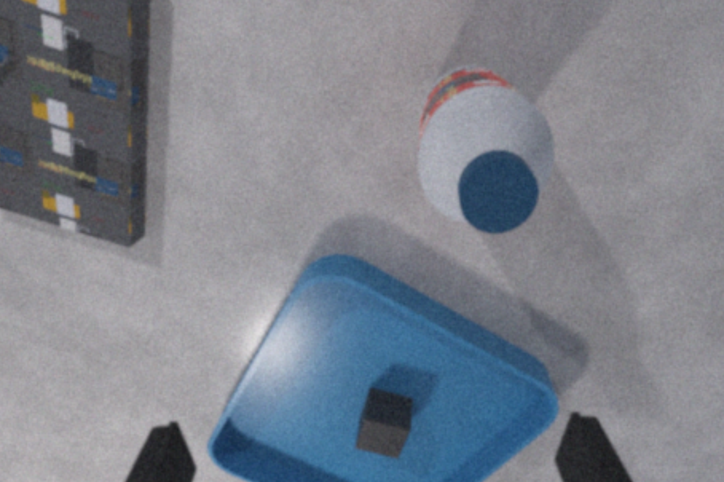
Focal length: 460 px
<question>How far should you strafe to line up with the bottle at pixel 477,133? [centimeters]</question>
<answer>Roughly 4.5 cm right for the bottle at pixel 477,133.</answer>
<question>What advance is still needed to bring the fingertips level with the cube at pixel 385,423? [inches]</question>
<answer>That'd be 7.9 in.</answer>
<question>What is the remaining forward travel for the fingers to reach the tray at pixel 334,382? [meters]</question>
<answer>0.250 m.</answer>
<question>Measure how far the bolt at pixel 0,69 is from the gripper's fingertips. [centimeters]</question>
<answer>36.0 cm from the fingertips.</answer>
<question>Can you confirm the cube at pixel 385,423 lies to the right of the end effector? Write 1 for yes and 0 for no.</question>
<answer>1</answer>
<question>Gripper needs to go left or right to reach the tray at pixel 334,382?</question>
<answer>Left, I think.</answer>
